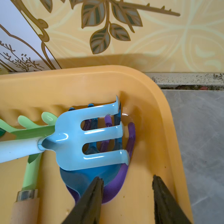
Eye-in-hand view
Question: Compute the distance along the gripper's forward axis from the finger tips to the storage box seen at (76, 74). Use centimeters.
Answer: 6.2 cm

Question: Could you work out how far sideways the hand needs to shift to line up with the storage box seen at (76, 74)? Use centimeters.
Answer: 4.6 cm to the left

